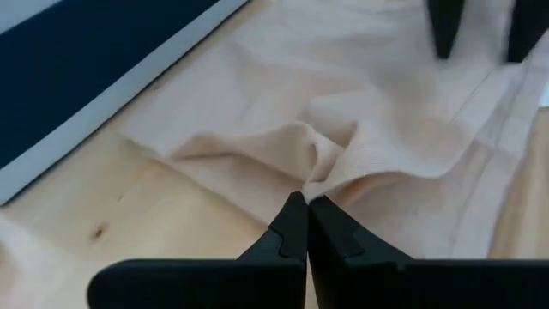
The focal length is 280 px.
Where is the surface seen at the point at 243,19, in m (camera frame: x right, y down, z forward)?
(-0.034, -0.142, 0.283)

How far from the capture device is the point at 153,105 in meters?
0.22

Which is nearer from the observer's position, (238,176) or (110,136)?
(238,176)

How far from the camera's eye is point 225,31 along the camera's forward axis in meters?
0.28

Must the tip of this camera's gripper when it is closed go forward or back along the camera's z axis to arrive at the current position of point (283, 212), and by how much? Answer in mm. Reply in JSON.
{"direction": "back", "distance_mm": 25}

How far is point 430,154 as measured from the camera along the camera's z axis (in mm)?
150

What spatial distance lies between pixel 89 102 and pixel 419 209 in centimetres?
23.3

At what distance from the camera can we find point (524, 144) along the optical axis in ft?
0.51

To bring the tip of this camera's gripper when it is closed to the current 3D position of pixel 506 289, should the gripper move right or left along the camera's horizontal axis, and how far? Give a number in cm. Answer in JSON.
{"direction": "right", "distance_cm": 1.9}

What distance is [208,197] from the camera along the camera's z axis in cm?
16.7

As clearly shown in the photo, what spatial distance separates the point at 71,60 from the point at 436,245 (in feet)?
0.78

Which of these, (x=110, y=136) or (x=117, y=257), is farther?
(x=110, y=136)

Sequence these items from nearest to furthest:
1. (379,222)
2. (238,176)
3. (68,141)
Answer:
(379,222)
(238,176)
(68,141)

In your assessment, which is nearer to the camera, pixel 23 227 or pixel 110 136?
pixel 23 227

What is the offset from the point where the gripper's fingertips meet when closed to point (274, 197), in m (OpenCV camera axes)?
(-0.012, 0.004, 0.047)

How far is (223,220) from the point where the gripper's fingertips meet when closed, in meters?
0.07

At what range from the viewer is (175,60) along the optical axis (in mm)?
254

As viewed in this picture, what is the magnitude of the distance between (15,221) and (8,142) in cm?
5.1

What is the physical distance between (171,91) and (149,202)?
0.10 m

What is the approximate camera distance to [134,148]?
0.668 feet

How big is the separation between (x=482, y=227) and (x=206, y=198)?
146mm

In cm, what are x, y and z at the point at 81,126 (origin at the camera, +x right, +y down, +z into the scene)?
(-15.0, -2.4, 21.1)

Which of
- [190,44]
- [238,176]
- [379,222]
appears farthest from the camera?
[190,44]

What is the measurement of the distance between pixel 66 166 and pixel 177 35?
0.451ft

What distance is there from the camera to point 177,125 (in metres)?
0.20

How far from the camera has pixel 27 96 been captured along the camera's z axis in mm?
170

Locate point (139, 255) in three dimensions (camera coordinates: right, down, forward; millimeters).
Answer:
(-77, 55, 154)
